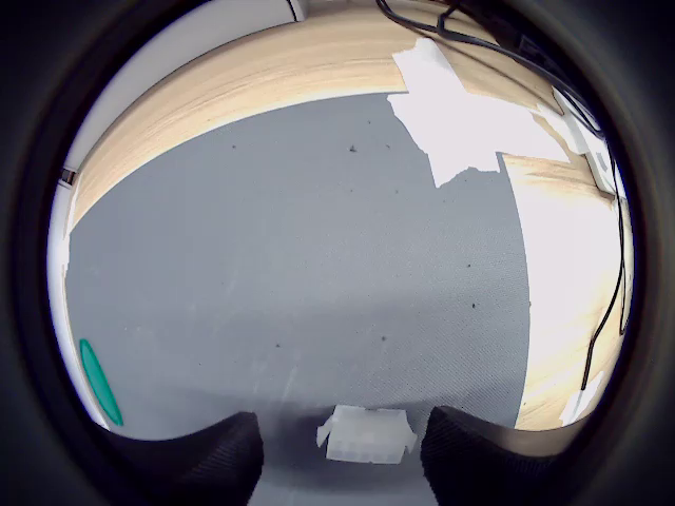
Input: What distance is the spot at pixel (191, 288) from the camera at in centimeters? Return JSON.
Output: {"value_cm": 10.3}
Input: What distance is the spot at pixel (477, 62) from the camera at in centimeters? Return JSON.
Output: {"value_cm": 9.9}
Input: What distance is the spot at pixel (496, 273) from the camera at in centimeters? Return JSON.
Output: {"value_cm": 9.0}
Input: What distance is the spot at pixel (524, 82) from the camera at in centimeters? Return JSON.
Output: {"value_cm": 9.4}
